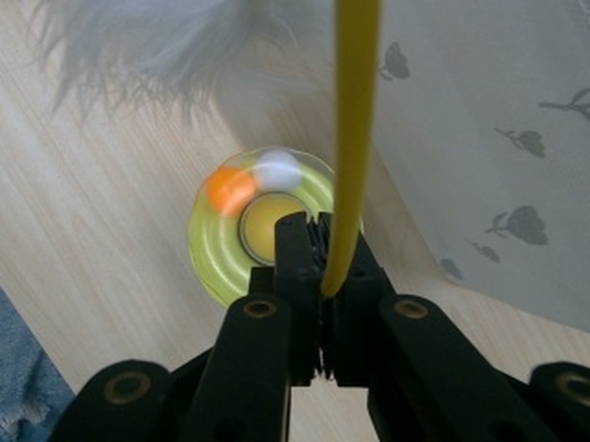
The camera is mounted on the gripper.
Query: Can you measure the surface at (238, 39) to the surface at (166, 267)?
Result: 16.1 centimetres
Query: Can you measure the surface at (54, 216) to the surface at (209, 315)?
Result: 12.1 centimetres
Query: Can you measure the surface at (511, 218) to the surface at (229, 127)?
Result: 17.6 centimetres
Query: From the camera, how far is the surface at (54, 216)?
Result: 25.4 centimetres
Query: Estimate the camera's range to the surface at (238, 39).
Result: 26.7 centimetres
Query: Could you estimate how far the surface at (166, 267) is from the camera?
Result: 26.6 centimetres
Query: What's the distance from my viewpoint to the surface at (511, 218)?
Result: 18.6 centimetres
